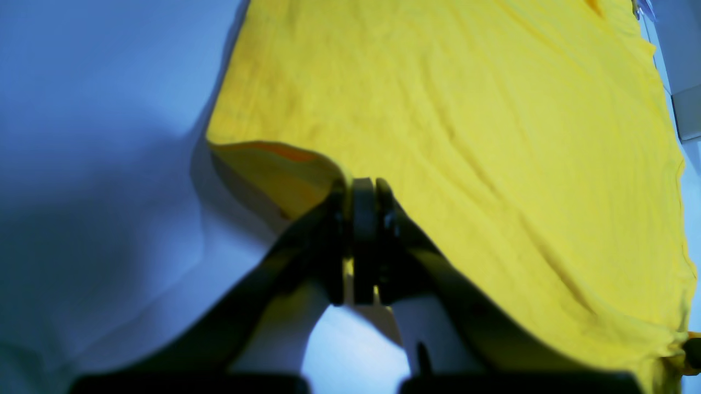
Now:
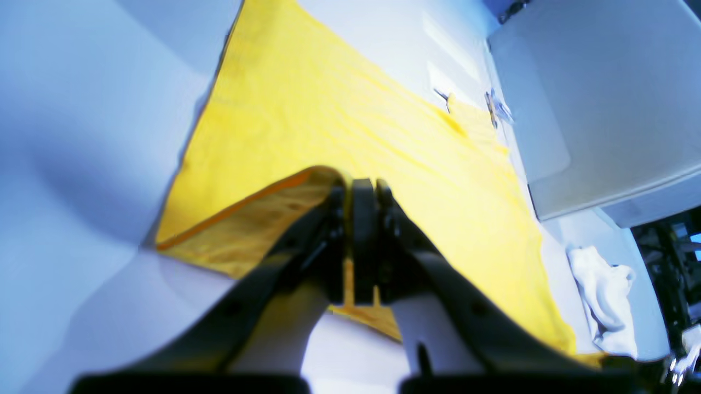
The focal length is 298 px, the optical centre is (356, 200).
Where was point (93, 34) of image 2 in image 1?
out of view
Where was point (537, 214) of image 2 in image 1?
[679, 133]
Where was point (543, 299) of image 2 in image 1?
[674, 232]
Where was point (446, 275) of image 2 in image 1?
on the gripper
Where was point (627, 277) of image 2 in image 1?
out of view
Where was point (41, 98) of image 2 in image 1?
out of view
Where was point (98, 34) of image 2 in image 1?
out of view
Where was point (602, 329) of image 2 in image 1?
out of view
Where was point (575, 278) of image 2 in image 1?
out of view
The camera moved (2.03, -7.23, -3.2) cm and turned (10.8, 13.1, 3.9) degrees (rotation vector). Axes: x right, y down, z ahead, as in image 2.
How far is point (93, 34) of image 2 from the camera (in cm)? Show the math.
Same point in image 1: out of view, so can't triangulate
Depth by eye ≈ 23.9 cm
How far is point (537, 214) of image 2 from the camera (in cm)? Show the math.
Same point in image 1: (679, 133)
Lens distortion: too large to triangulate
Depth by eye ≈ 67.9 cm
